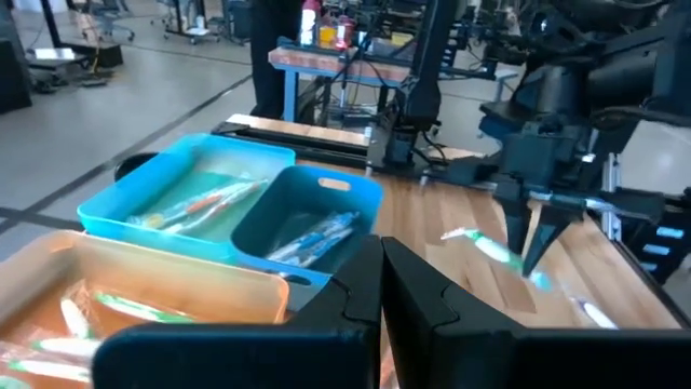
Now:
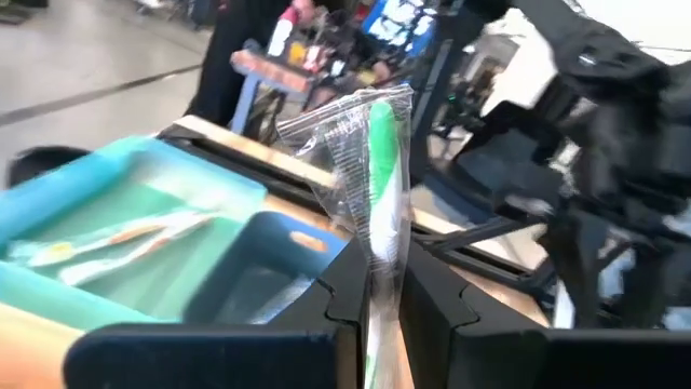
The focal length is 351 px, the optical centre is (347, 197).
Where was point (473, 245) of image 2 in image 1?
hidden
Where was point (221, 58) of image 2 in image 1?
[262, 61]
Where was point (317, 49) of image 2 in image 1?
[343, 27]
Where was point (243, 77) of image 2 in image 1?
[283, 73]
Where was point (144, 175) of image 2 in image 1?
[206, 164]
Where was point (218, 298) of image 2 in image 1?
[266, 234]
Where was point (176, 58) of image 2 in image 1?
[230, 75]
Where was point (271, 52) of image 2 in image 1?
[304, 42]
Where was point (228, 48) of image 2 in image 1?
[264, 50]
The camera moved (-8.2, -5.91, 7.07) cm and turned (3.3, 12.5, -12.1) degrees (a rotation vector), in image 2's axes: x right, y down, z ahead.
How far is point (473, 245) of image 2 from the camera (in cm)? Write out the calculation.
Same point in image 1: hidden, so can't triangulate
Estimated depth ≈ 73.6 cm
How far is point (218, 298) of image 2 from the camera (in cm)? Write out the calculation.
Same point in image 1: (266, 234)
Lens distortion: small
Corrected for the turn = (266, 234) rotated by (-3.3, -12.5, 12.1) degrees = (170, 230)
Shift in y = 230 − 298 = -68 px
Pixels from centre = 230 − 197 = 33 px
Depth = (focal length × move down − pixels from centre × move ahead) / shift = (351 × (-5.91) − 33 × 7.07) / (-68) = (-2074.41 − 233.31) / (-68) = -2307.72 / (-68) = 33.9 cm
